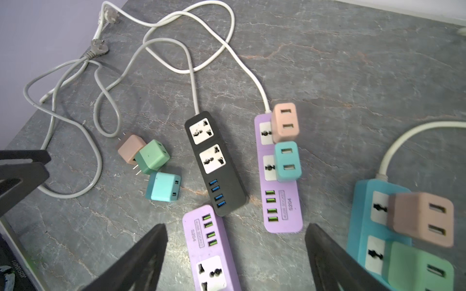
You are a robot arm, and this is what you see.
Quick one: the black power strip at (225,188) wider than 0.82 inches?
A: Yes
B: No
A

Is the width of the teal plug at (164,183) shorter than 5 inches?
A: Yes
B: No
A

camera frame: the location of the black power strip at (225,188) relative to the teal plug at (164,183), as left/right, up/down, forward/back distances?
A: 4 inches to the left, 0 inches down, 1 inch back
B: 4 inches to the right, 0 inches down, 1 inch back
B

